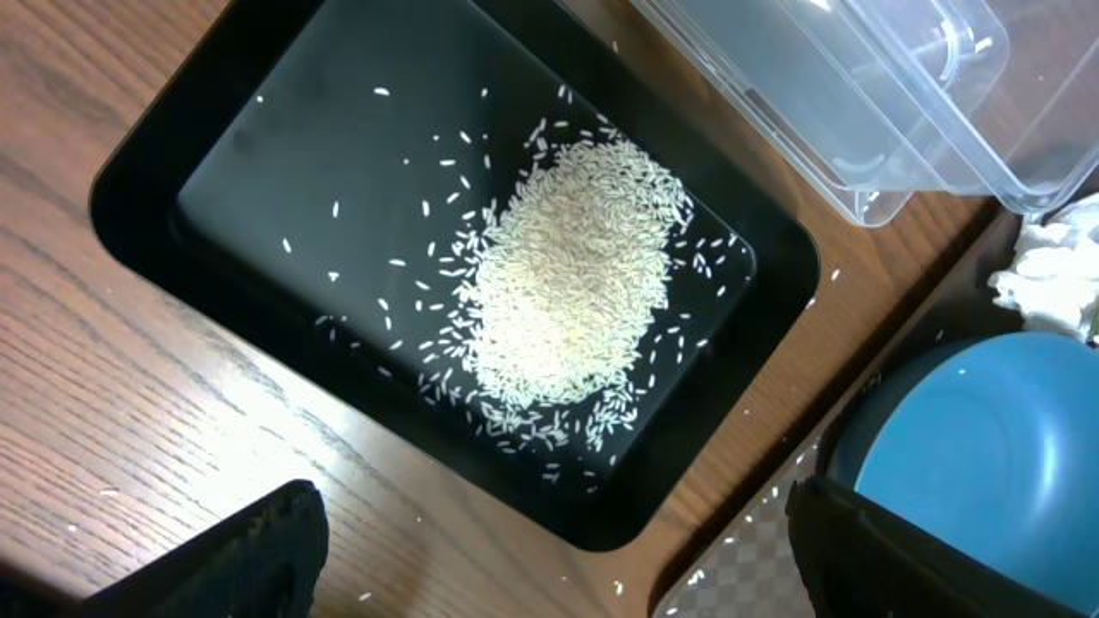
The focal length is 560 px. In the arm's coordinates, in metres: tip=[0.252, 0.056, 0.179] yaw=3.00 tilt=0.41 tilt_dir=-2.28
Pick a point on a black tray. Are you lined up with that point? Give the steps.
Black tray: at (227, 174)
Where the gripper would land: (465, 335)
Gap right in the picture: about -0.104 m
Gap up in the picture: about 0.074 m
Picture right, in the arm's axes = (cos(yaw), sin(yaw)) = (cos(3.00), sin(3.00)) = (-0.990, 0.141)
Picture up, in the arm's axes = (-sin(yaw), cos(yaw)) = (-0.141, -0.990)
Move = gap right * picture right + gap up * picture up = -0.104 * (-0.990, 0.141) + 0.074 * (-0.141, -0.990) = (0.093, -0.088) m
Goal = tip + move = (0.252, 0.056) + (0.093, -0.088) = (0.345, -0.032) m
Length of the move = sqrt(0.093^2 + (-0.088)^2) = 0.128 m
Lined up (within 0.02 m)? 0.128 >= 0.02, so no
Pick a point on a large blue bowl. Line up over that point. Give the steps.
Large blue bowl: at (979, 469)
Where the gripper would land: (465, 335)
Gap right in the picture: about 0.320 m
Gap up in the picture: about -0.092 m
Picture right, in the arm's axes = (cos(yaw), sin(yaw)) = (cos(3.00), sin(3.00)) = (-0.990, 0.141)
Picture up, in the arm's axes = (-sin(yaw), cos(yaw)) = (-0.141, -0.990)
Move = gap right * picture right + gap up * picture up = 0.320 * (-0.990, 0.141) + (-0.092) * (-0.141, -0.990) = (-0.304, 0.136) m
Goal = tip + move = (0.252, 0.056) + (-0.304, 0.136) = (-0.052, 0.192) m
Length of the move = sqrt((-0.304)^2 + 0.136^2) = 0.333 m
Lined up before moving (within 0.02 m)? 0.333 >= 0.02, so no
